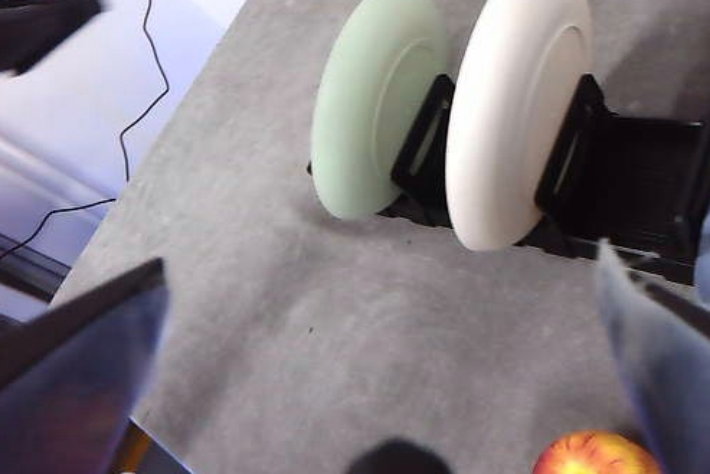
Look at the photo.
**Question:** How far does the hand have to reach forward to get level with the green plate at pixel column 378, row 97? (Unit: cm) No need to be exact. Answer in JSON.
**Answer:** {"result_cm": 34}

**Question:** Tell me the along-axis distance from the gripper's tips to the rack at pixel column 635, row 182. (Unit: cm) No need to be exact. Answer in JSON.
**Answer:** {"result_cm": 32}

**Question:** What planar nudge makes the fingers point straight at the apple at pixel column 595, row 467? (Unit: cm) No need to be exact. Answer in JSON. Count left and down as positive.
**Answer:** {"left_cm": -11, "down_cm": 21}

